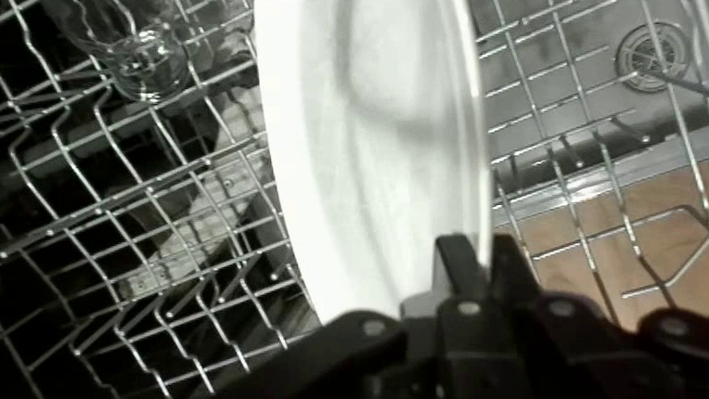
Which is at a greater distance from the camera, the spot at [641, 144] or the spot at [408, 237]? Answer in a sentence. Measured from the camera, the farther of the spot at [641, 144] and the spot at [408, 237] is the spot at [641, 144].
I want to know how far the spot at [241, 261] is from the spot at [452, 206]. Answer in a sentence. The straight-line distance between the spot at [241, 261] and the spot at [452, 206] is 397 millimeters.
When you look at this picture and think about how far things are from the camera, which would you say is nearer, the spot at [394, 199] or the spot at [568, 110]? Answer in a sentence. Between the spot at [394, 199] and the spot at [568, 110], the lens is nearest to the spot at [394, 199].
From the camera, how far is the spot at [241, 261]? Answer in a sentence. In camera coordinates, the spot at [241, 261] has a depth of 560 millimeters.
